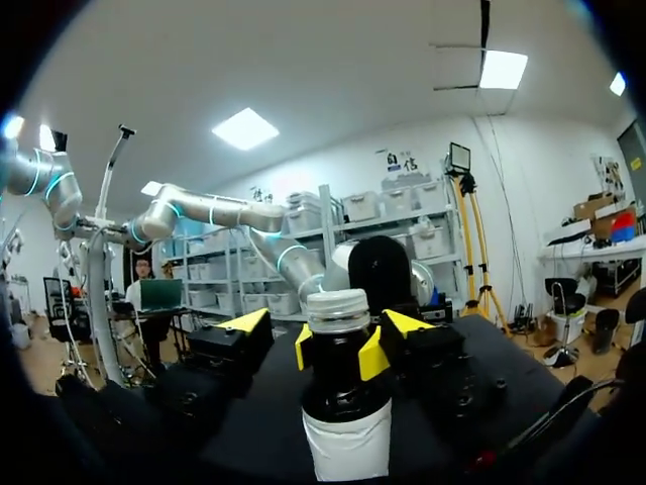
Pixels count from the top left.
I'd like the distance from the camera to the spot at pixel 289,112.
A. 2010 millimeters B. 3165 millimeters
A
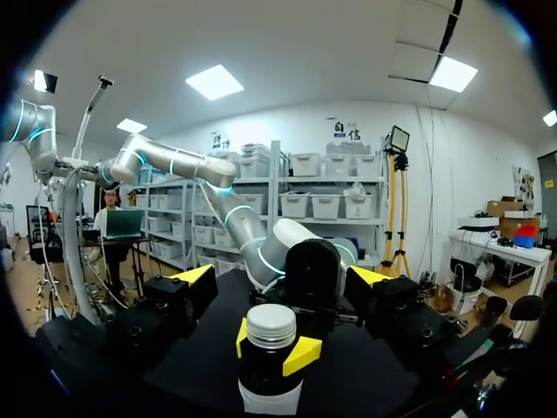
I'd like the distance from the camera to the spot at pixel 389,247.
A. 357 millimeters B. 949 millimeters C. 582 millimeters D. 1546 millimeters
D
